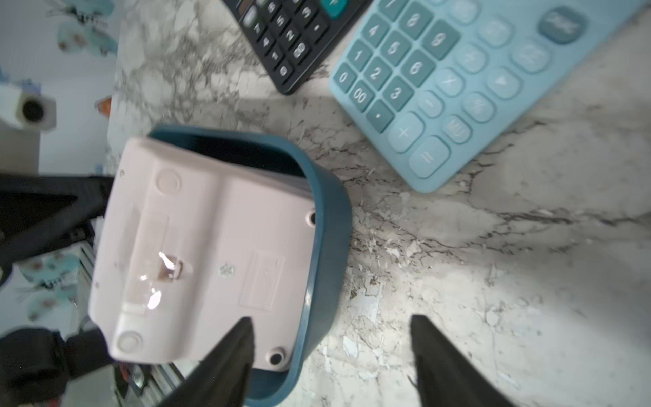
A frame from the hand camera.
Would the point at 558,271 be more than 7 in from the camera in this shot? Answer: No.
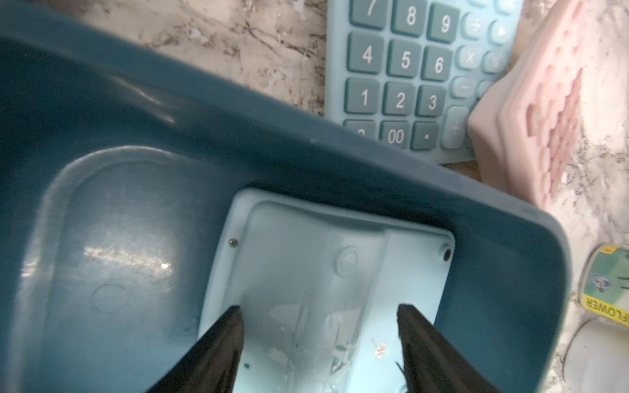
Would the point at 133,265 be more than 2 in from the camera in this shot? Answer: Yes.
